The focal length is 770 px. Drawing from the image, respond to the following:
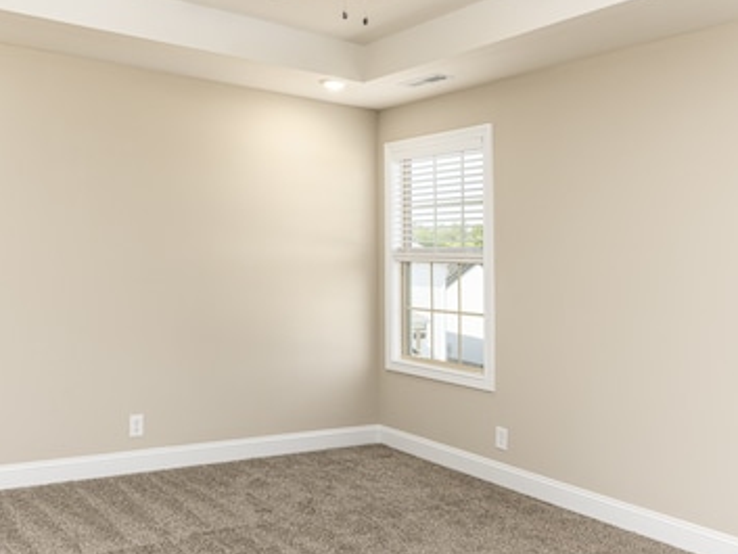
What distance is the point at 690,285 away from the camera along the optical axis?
3.74 metres

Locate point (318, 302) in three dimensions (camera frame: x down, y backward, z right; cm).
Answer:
(18, -538, -36)

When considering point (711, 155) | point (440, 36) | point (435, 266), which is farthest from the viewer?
point (435, 266)

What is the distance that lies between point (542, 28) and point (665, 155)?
842mm

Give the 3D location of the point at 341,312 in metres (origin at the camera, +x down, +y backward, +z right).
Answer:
(0.26, -5.50, -0.20)

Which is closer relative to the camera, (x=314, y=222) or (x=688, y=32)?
(x=688, y=32)

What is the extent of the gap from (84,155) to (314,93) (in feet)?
5.20

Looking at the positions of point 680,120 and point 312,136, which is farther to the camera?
point 312,136

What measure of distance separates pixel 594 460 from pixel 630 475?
8.5 inches

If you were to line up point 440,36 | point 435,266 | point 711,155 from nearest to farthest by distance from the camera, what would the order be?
1. point 711,155
2. point 440,36
3. point 435,266

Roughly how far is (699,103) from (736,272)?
2.61 ft

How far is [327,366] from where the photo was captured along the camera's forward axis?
17.8ft

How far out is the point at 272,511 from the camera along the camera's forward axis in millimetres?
3927

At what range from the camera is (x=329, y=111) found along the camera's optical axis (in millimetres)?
5446

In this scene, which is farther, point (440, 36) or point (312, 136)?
point (312, 136)

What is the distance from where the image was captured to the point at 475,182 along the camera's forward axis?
493 cm

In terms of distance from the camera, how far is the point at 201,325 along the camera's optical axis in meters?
4.84

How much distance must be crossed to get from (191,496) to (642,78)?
3159 mm

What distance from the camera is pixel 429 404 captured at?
5205 mm

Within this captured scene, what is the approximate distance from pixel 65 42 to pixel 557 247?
2.87m

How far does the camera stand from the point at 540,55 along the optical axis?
4.22 meters

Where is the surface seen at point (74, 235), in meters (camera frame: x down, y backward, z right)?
(-0.24, -4.34, -1.70)

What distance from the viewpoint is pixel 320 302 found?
17.7ft
